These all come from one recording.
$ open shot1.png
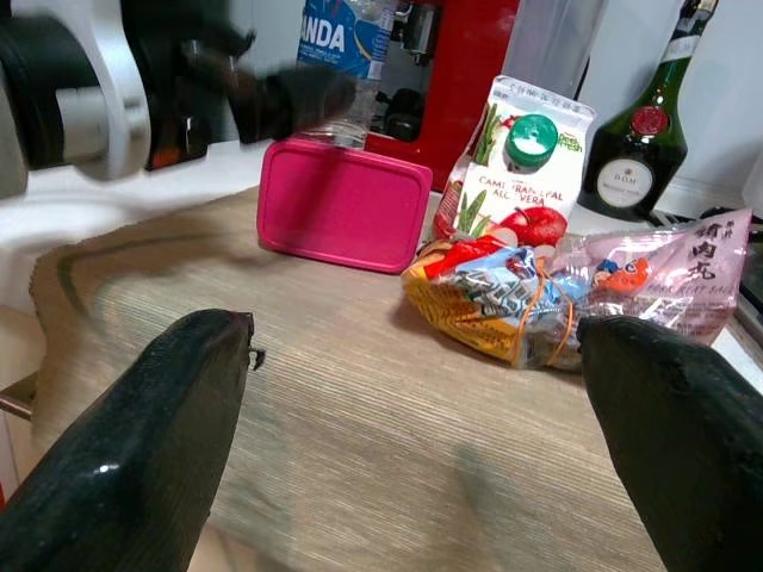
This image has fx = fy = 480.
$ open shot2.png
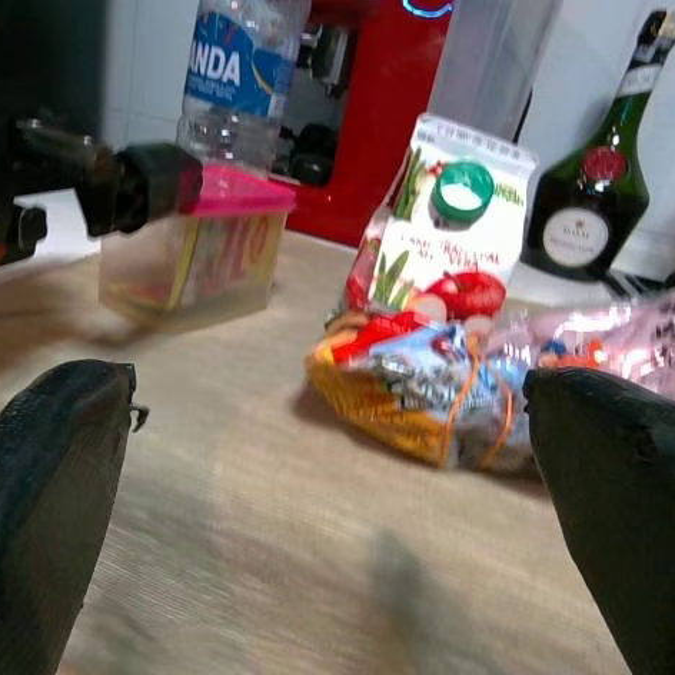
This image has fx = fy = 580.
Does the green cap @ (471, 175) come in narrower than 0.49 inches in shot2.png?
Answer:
no
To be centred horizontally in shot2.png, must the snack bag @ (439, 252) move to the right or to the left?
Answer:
left
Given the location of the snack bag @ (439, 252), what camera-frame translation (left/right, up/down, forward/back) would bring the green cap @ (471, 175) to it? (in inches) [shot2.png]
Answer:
left 0.5 / down 1.4 / forward 0.3
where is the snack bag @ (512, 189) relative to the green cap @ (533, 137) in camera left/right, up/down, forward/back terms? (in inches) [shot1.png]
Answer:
left 0.4 / down 1.1 / forward 0.3
